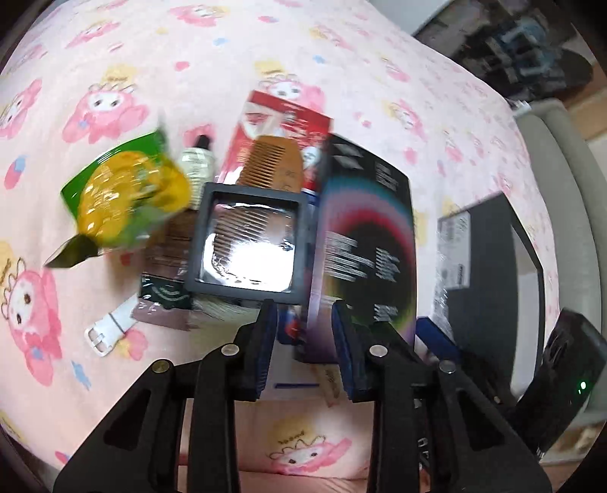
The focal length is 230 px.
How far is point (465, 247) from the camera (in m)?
0.22
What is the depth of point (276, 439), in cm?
13.8
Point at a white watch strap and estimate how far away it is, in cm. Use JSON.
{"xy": [110, 330], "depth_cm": 10.3}
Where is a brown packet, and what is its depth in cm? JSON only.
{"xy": [167, 273], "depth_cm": 12.6}
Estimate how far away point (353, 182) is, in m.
0.17
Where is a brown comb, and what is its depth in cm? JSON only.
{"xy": [277, 159], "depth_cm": 15.9}
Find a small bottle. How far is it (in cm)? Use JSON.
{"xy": [197, 163], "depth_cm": 14.6}
